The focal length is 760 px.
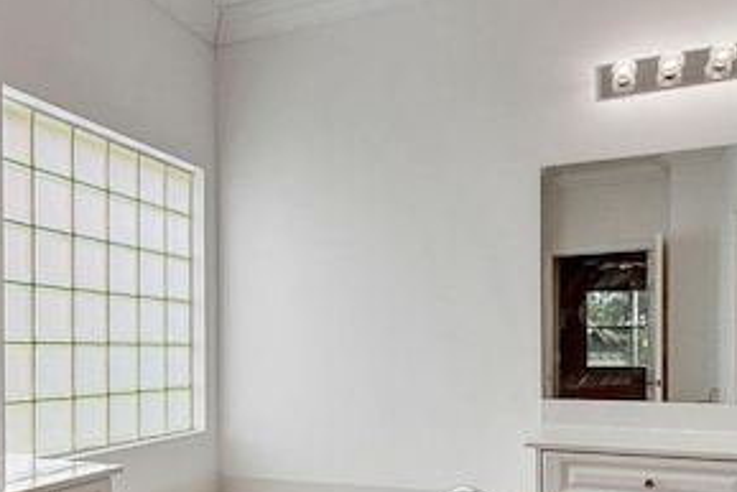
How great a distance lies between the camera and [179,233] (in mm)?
3453

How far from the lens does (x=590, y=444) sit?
99.4 inches

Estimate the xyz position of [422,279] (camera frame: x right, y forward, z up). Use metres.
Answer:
(0.21, 3.23, -0.15)

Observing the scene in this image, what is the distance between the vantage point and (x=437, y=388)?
318 centimetres

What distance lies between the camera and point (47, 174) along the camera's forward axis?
273 cm

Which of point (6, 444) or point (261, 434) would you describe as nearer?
point (6, 444)

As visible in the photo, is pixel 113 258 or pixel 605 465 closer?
pixel 605 465

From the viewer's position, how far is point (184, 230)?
348 centimetres

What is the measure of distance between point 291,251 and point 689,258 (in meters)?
1.59

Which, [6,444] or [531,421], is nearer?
[6,444]

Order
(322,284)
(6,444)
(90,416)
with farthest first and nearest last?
(322,284)
(90,416)
(6,444)

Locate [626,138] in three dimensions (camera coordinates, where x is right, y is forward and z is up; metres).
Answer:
(0.95, 3.08, 0.39)

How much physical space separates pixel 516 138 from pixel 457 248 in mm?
487

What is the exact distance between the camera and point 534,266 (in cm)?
310

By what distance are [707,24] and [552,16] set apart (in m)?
0.54

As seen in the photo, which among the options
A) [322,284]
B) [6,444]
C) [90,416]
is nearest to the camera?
[6,444]

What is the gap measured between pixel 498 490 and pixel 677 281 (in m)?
1.04

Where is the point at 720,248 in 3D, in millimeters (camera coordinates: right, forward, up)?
(1244, 2930, -26)

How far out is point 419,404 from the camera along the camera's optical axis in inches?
126

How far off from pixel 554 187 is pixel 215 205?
4.95 ft

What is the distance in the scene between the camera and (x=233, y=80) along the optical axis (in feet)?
11.8

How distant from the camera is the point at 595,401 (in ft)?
9.74

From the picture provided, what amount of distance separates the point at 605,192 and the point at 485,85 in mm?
643
